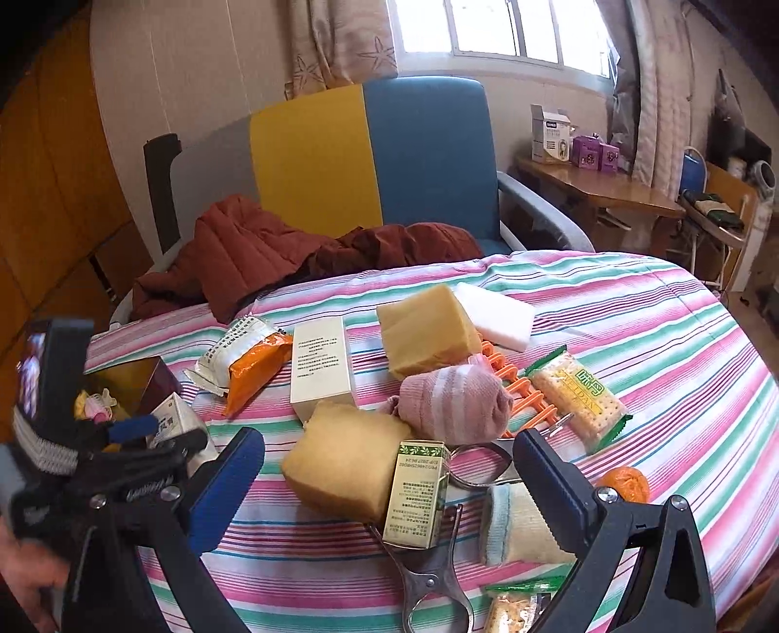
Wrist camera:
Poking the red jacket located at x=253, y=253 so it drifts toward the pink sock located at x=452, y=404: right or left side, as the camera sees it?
left
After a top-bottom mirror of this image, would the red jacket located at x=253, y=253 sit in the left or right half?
left
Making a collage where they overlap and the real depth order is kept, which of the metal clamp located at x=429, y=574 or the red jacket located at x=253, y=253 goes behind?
the red jacket
